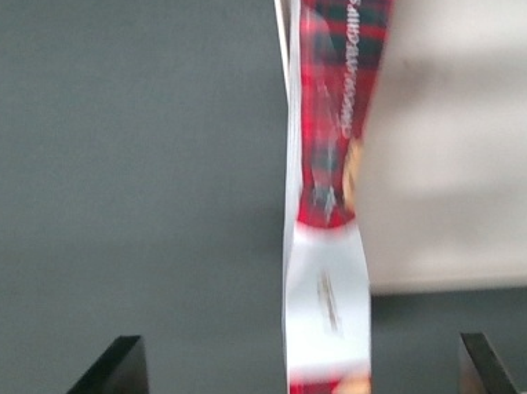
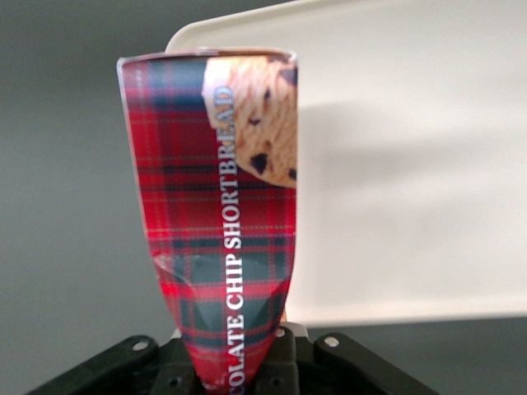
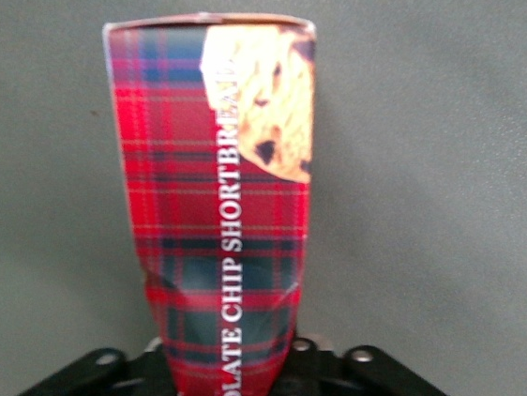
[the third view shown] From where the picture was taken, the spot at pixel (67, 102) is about 150 mm away.
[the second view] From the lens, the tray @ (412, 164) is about 287 mm away.
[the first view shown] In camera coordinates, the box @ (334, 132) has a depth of 219 mm.
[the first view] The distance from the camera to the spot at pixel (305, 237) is 235 mm.
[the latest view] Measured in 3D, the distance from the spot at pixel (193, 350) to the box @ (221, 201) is 37 mm.
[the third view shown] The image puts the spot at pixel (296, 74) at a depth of 70 mm.
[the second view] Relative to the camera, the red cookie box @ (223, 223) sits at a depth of 78 mm.
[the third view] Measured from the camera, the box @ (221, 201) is 76 mm away.
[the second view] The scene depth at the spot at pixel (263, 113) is 72 mm.
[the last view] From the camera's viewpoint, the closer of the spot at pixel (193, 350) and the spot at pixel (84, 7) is the spot at pixel (193, 350).
